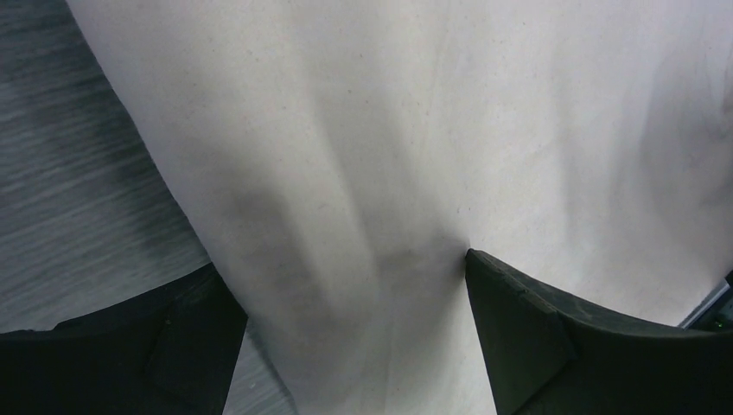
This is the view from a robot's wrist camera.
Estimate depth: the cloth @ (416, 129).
Roughly 13.6 cm.
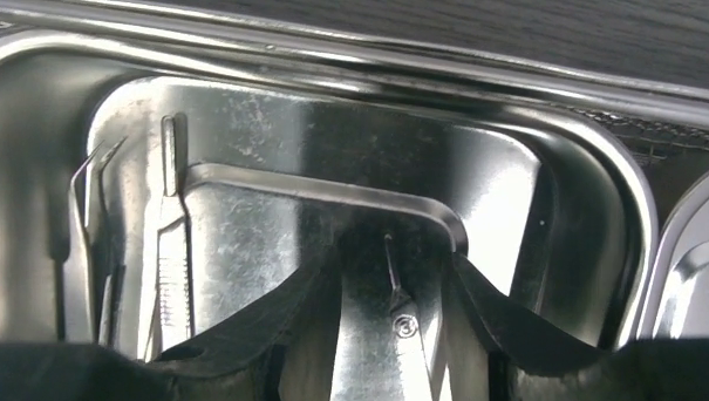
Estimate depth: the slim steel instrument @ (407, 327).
Roughly 16.1 cm.
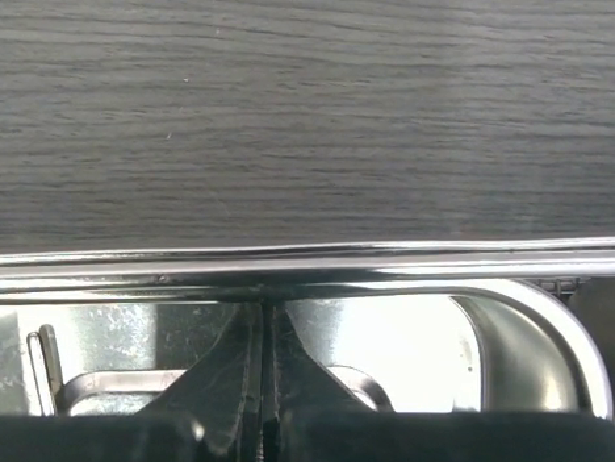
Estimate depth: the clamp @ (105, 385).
Roughly 15.0 cm.
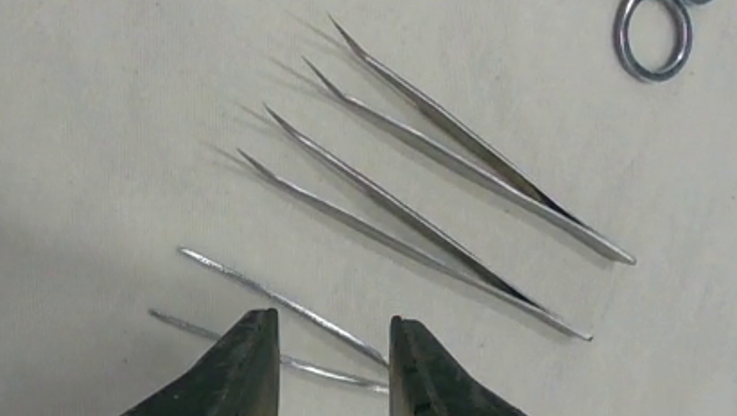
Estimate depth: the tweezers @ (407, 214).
Roughly 19.2 cm.
